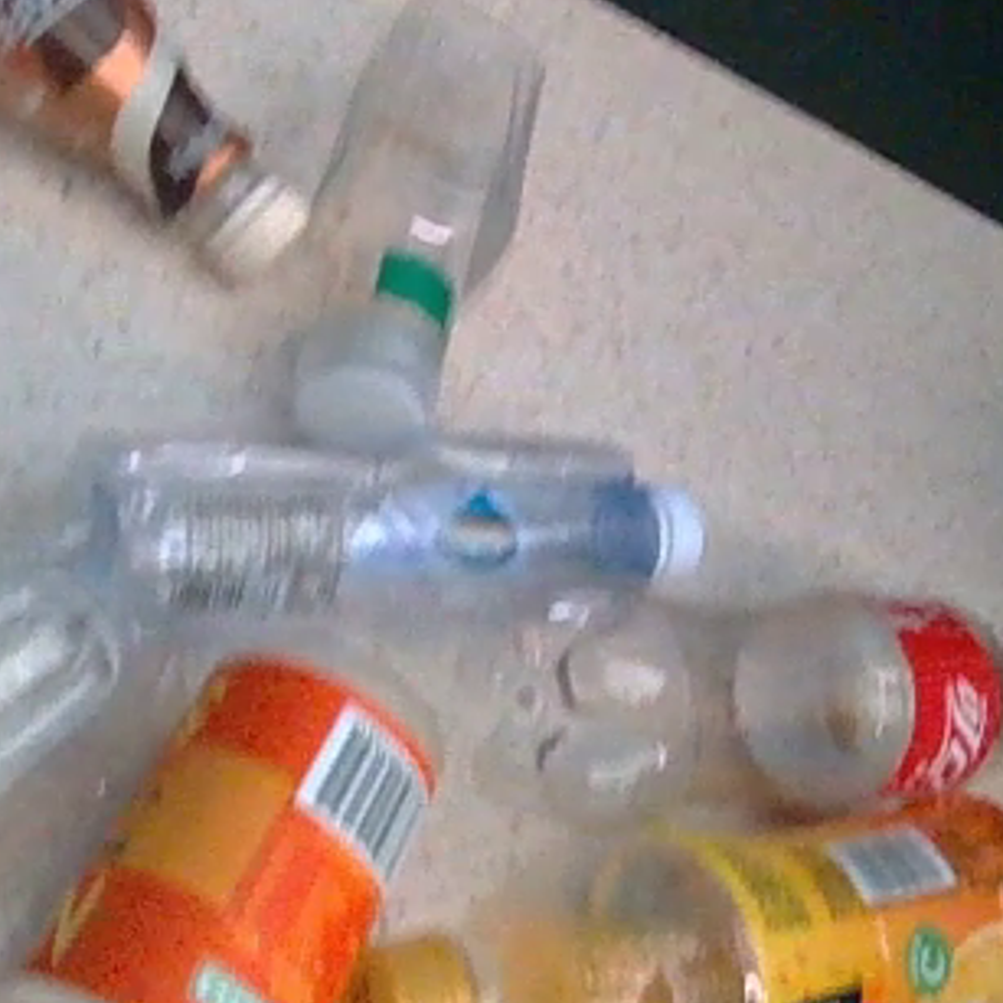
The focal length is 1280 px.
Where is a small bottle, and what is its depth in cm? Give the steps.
Location: (831, 704)
Edge pixels: (767, 610), (773, 803)
Size in pixels = sqrt((773 - 767)**2 + (803 - 610)**2) = 193 px
True size ~ 5.2 cm
Distance from the camera = focal length * true size / size in pixels = 1280 * 5.2 / 193 = 34.5 cm
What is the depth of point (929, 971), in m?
0.310
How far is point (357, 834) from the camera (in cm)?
25.8
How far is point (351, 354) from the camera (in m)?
0.347
